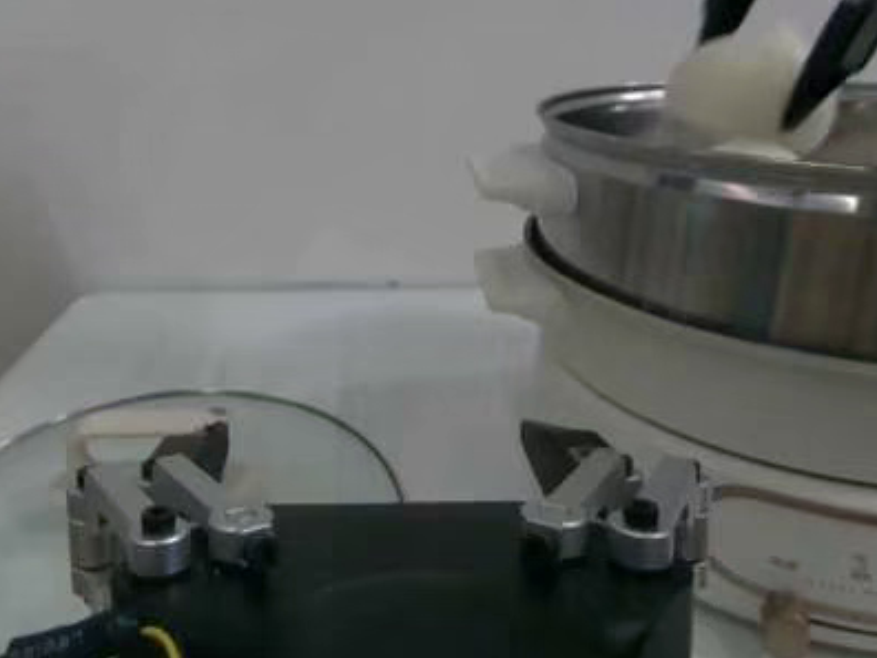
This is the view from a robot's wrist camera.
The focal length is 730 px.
### The handle near column 521, row 178 — how wide is it in reality?
a. 8 centimetres
b. 5 centimetres
b

### Please report the distance between the lens and the handle near column 521, row 178.
a. 57 centimetres
b. 23 centimetres
c. 15 centimetres
d. 36 centimetres
d

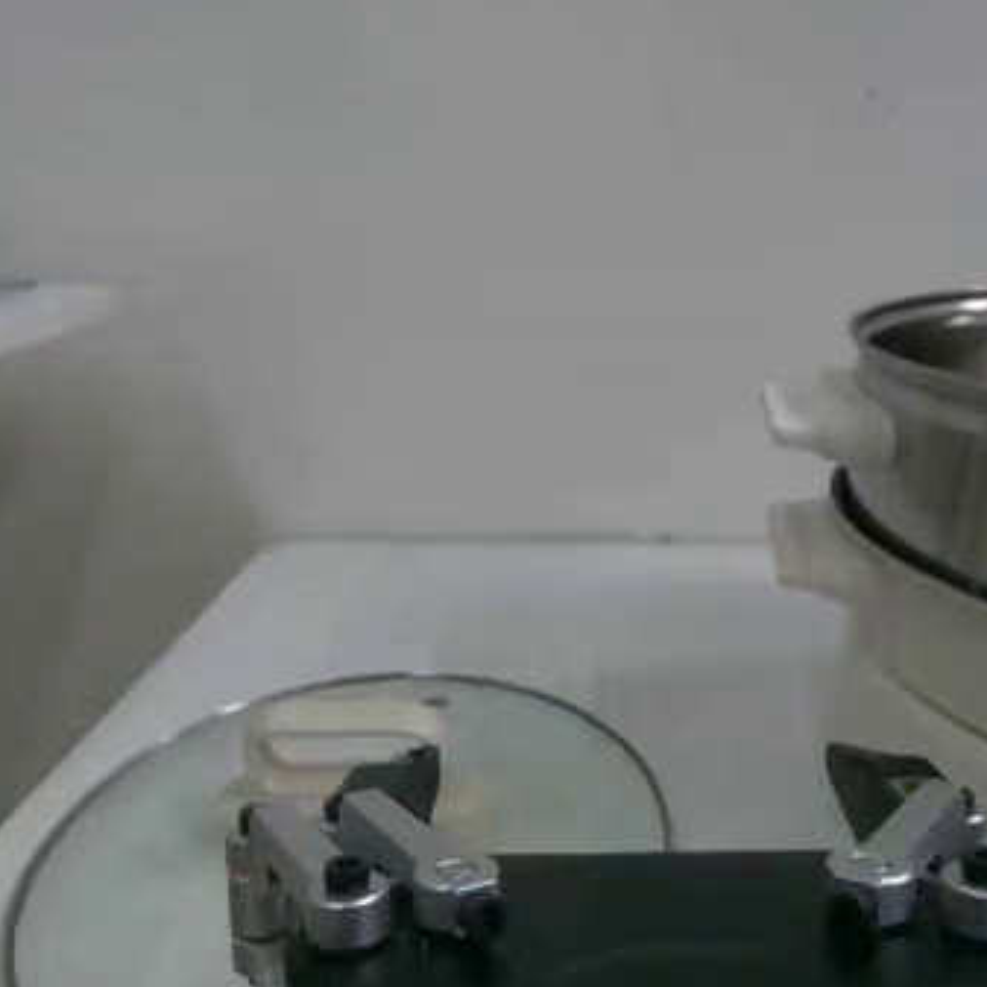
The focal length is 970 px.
### Please report the distance between the lens and the lid near column 118, row 953.
a. 60 centimetres
b. 38 centimetres
b

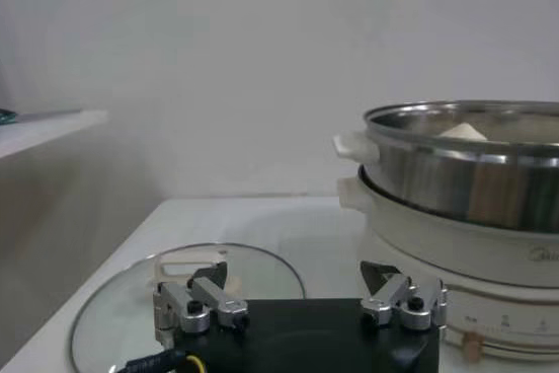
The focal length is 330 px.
### Please report the distance between the lens and the handle near column 353, row 145.
a. 18 centimetres
b. 76 centimetres
c. 37 centimetres
c

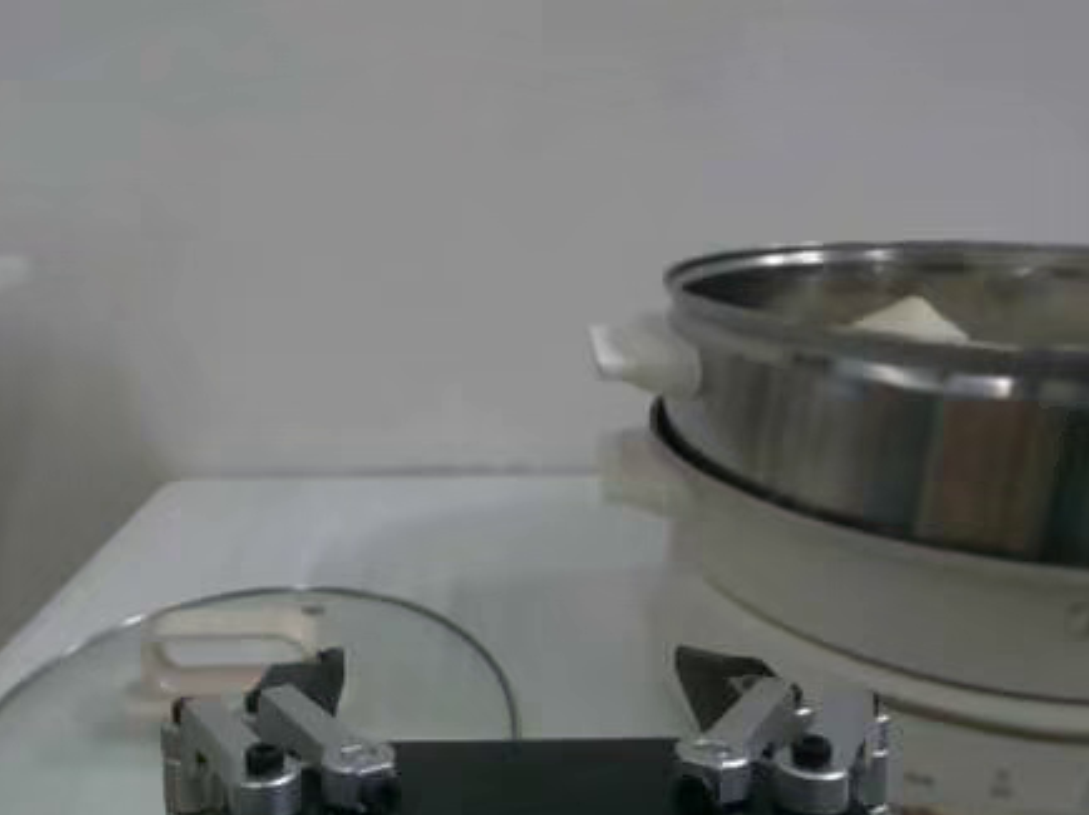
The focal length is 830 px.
### Please report the distance between the lens and the handle near column 643, row 354.
a. 80 centimetres
b. 25 centimetres
c. 37 centimetres
d. 54 centimetres
c

